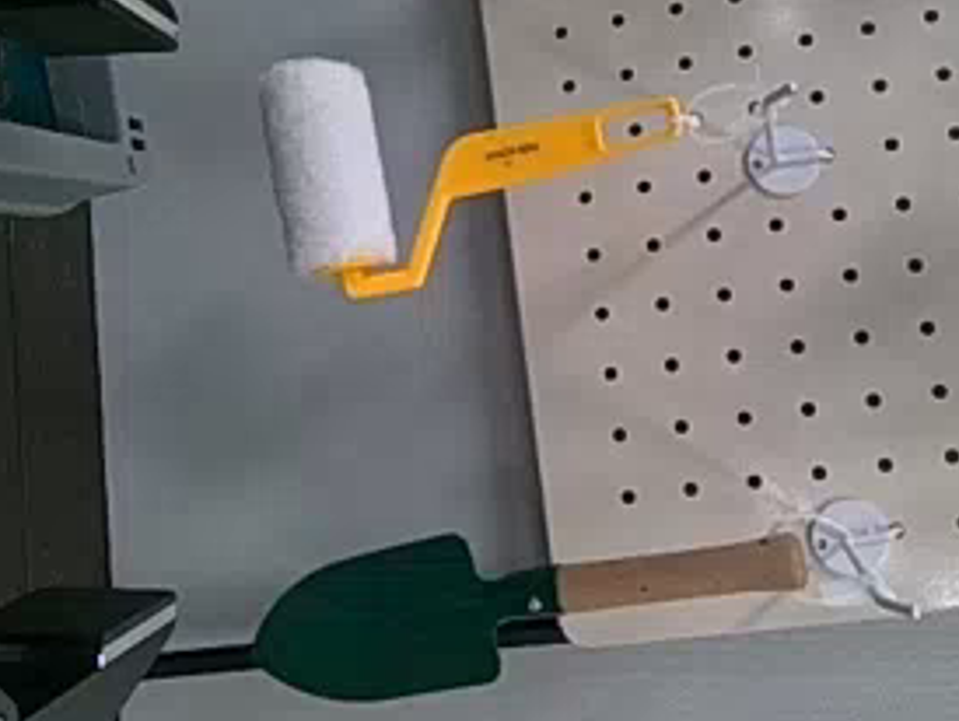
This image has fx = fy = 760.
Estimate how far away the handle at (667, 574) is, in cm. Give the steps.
True size ≈ 8.8 cm
Edges: (558, 586), (802, 561)
Size in pixels = √((802 − 558)² + (586 − 561)²) = 245 px
Depth = focal length × true size ÷ size in pixels = 760 × 8.8 ÷ 245 = 27.3 cm
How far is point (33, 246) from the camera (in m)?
0.431
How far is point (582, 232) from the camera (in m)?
0.367
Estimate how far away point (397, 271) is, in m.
0.296
